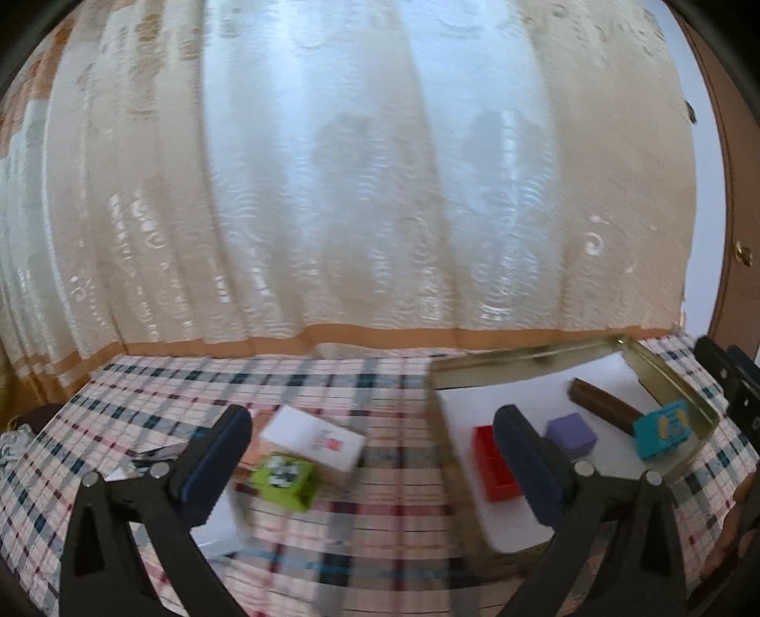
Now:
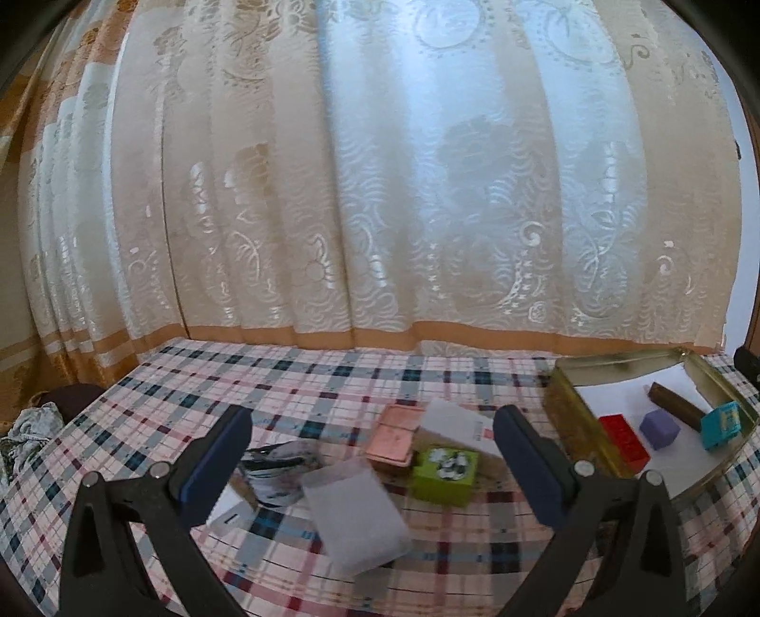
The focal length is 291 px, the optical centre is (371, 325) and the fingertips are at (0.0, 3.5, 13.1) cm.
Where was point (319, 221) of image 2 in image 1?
[203, 242]
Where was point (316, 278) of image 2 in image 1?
[209, 294]
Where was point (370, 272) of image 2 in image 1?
[250, 284]
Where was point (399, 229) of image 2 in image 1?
[274, 239]
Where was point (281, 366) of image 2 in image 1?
[192, 376]
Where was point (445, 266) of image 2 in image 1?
[328, 269]
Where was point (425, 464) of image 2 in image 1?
[262, 470]
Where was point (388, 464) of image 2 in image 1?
[243, 468]
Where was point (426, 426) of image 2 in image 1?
[265, 434]
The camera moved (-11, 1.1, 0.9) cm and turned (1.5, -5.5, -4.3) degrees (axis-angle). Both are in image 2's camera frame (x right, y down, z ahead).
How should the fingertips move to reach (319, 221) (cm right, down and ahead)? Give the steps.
Same point in image 1: (203, 242)
Lens distortion: too large to triangulate
Estimated depth ≈ 32.5 cm
Right of the camera ≈ -6.2 cm
Down from the camera ≈ -12.2 cm
From the fingertips = (right, down, depth) - fingertips = (-6.2, -12.2, 32.5) - (0.0, 3.5, 13.1) = (-6.2, -15.7, 19.4) cm
Between the fingers? no
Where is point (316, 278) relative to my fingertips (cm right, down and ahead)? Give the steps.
Same point in image 1: (209, 294)
Lens distortion: too large to triangulate
Estimated depth ≈ 36.3 cm
Right of the camera ≈ -7.1 cm
Down from the camera ≈ -5.9 cm
From the fingertips = (right, down, depth) - fingertips = (-7.1, -5.9, 36.3) - (0.0, 3.5, 13.1) = (-7.1, -9.4, 23.2) cm
Between the fingers? no
